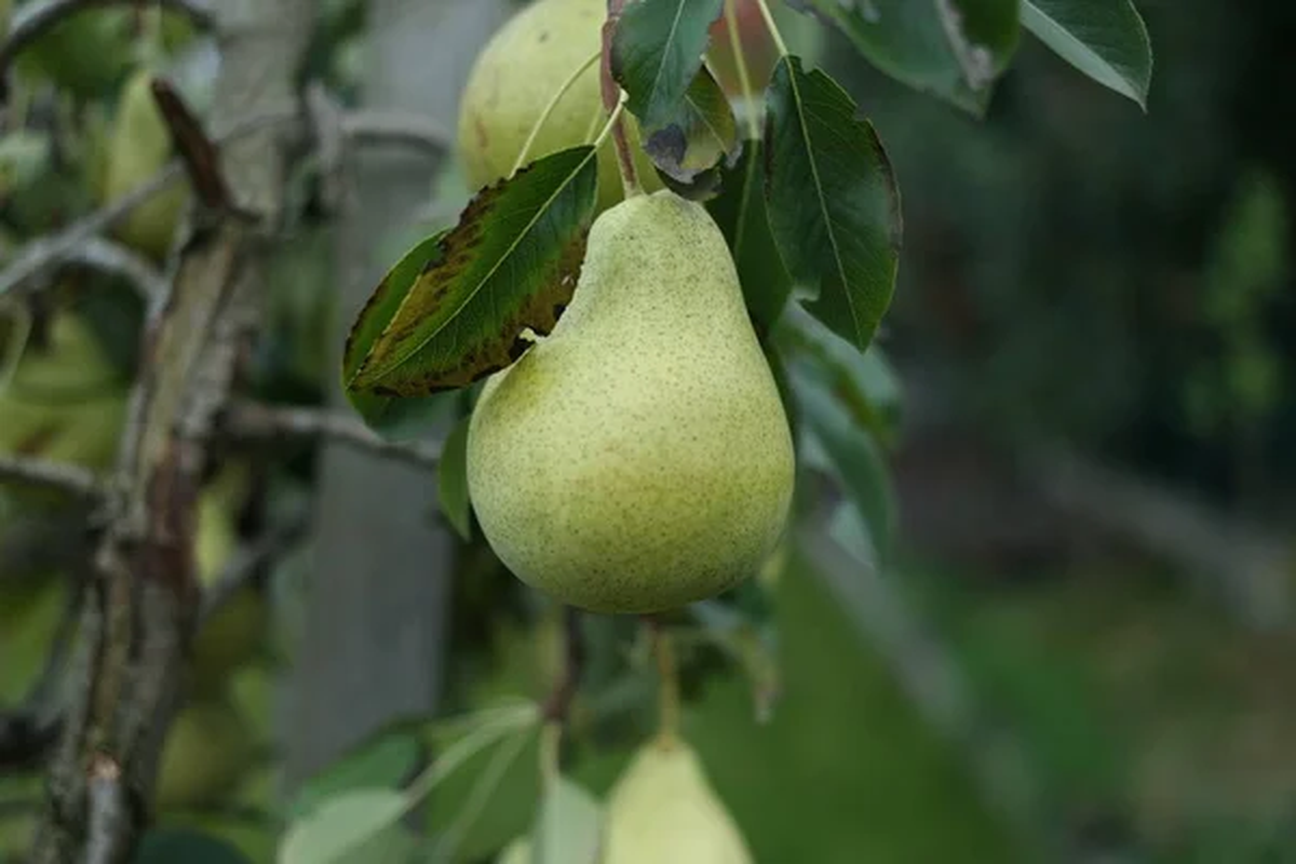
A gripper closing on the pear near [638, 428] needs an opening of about 7.4 cm.
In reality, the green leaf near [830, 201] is 3.1 cm wide.
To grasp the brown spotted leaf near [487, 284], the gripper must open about 3.3 cm.
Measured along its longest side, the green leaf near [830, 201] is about 7.2 cm.
